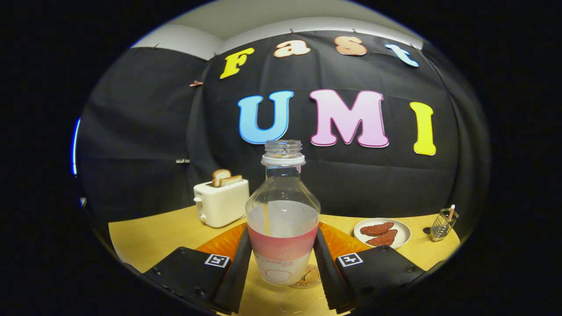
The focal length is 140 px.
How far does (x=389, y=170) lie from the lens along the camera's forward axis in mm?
494

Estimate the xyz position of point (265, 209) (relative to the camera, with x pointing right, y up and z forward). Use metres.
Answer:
(-0.015, -0.038, 0.098)

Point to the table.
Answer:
(149,237)

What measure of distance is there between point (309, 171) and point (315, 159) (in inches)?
2.62

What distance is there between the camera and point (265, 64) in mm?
670

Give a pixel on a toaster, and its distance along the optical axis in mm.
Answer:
(221, 202), 417 mm

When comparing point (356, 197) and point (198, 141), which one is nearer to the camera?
point (356, 197)

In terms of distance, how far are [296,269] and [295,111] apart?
0.65 m

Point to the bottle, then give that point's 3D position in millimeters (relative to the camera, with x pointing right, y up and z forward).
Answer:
[282,215], at (-2, -41, 95)

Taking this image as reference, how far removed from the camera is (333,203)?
1.919ft

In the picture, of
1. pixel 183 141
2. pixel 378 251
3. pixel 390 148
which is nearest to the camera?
pixel 378 251

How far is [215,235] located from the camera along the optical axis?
35.9cm

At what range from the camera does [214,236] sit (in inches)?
14.03

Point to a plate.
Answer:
(403,232)

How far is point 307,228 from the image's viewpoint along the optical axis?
0.10 meters

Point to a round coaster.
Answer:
(310, 277)

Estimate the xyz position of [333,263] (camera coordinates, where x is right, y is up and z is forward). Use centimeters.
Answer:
(3.1, -7.4, 6.7)

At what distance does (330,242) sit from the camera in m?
0.10

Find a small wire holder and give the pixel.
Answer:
[441,226]

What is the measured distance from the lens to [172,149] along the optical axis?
785mm

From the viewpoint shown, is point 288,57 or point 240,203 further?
point 288,57

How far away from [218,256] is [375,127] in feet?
2.15

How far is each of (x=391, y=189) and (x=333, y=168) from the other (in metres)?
0.30
